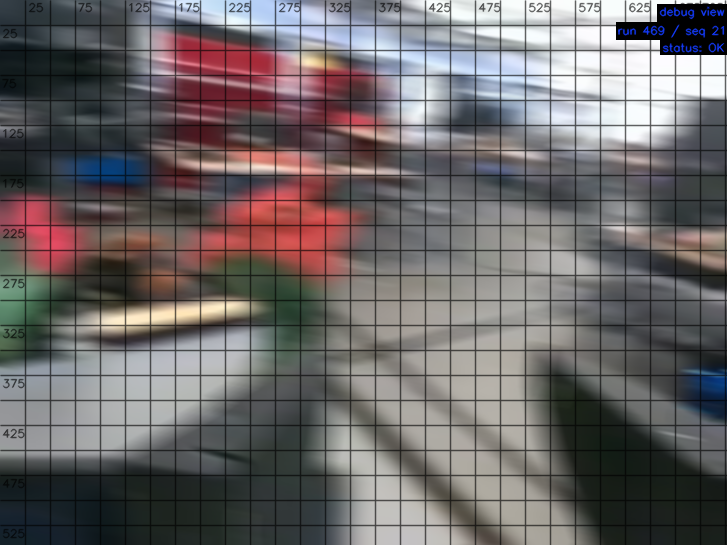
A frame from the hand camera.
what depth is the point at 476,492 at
1.72 m
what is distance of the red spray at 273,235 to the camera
0.56 m
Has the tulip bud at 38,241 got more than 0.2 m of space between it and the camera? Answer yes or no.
yes
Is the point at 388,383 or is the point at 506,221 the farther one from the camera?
the point at 506,221
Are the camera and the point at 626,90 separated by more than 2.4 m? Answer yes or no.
yes
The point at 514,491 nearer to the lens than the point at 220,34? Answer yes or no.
yes
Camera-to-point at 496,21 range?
4.79 m
